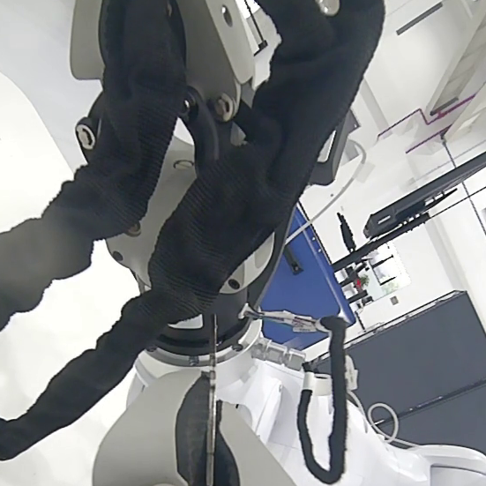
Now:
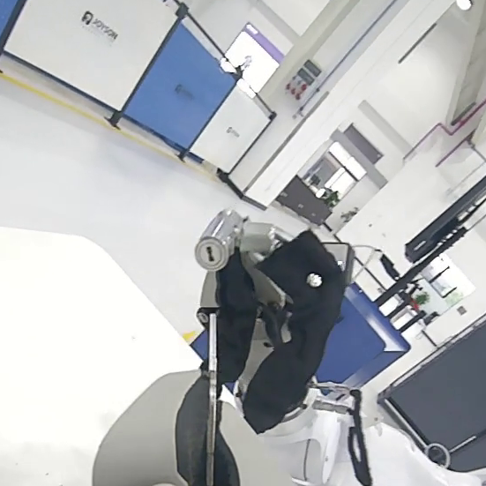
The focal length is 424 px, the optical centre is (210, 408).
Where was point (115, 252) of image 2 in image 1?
[56, 144]
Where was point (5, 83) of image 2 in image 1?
out of view
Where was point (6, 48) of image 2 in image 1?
out of view
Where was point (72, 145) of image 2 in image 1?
[28, 5]
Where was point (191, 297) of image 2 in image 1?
hidden
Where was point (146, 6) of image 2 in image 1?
out of view
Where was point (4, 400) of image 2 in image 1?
out of view
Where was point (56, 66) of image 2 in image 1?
out of view
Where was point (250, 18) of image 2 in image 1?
out of view
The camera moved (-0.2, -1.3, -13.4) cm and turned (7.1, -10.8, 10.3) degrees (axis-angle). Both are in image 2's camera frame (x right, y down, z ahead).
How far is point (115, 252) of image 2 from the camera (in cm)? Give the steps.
Match in image 1: (56, 144)
Lens distortion: too large to triangulate
Depth: about 239.2 cm
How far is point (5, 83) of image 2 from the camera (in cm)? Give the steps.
Match in image 1: out of view, so can't triangulate
Depth: about 279.5 cm
